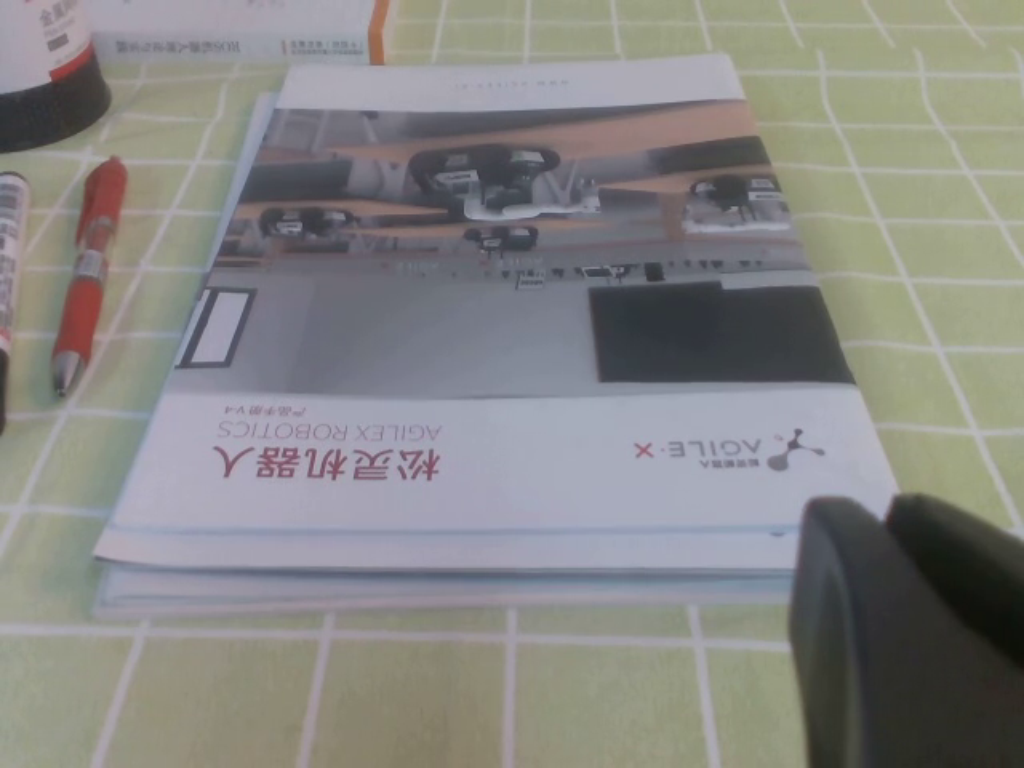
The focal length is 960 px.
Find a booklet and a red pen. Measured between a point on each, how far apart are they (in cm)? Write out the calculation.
Booklet: at (512, 306), depth ≈ 32.8 cm
Red pen: at (88, 264), depth ≈ 35.2 cm
Offset in the image plane ≈ 15.4 cm
Depth offset = 35.2 − 32.8 = 2.4 cm
Straight-line distance = √(offset in the image plane² + depth offset²) = √(15.4² + 2.4²) = 15.6 cm
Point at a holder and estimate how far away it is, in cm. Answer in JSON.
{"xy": [48, 88], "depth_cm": 42.5}
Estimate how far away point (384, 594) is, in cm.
25.5
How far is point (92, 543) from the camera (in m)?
0.272
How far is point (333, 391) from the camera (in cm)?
29.9
